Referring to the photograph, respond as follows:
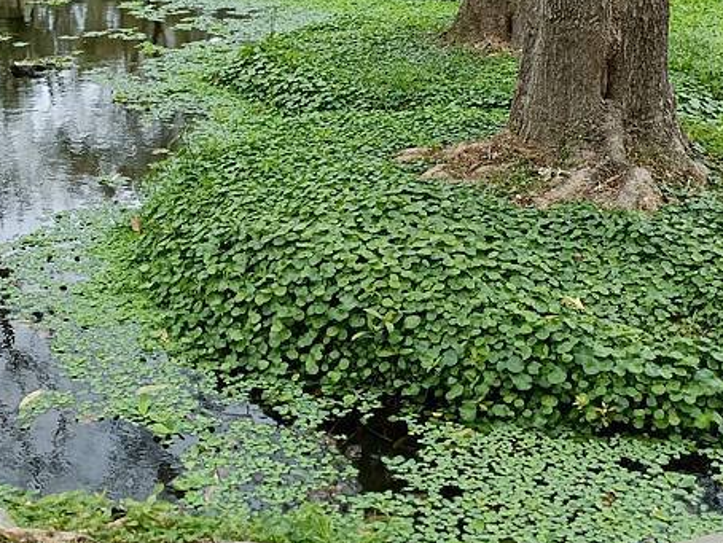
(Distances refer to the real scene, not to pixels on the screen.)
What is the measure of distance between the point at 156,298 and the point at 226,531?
2665mm

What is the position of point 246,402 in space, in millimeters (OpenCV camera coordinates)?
(-610, 689, 5375)

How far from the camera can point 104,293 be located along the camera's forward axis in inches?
256

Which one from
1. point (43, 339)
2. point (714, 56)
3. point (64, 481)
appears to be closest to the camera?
point (64, 481)

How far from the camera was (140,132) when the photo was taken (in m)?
9.94

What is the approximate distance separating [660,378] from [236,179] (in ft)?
11.3

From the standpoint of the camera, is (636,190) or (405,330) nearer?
(405,330)

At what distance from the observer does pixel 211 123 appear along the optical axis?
975 centimetres

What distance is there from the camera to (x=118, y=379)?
5.56 meters

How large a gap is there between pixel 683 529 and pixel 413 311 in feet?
5.65

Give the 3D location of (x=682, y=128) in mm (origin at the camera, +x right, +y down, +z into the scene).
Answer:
(2505, -1121, 8004)

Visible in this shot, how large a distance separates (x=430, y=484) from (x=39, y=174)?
218 inches

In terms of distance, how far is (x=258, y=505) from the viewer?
4.52 metres

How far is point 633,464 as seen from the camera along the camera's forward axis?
4.88 m

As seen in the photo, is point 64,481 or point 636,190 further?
point 636,190

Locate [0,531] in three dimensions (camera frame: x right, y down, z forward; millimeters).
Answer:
(-1168, 840, 3281)

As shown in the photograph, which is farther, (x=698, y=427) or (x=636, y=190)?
(x=636, y=190)

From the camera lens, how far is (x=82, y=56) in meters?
12.8

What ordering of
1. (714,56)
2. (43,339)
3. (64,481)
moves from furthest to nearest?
(714,56) > (43,339) > (64,481)

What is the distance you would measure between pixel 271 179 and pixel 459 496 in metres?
3.16

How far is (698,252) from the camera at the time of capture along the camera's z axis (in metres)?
5.98

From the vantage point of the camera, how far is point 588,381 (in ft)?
16.8

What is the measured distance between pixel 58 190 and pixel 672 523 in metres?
5.89
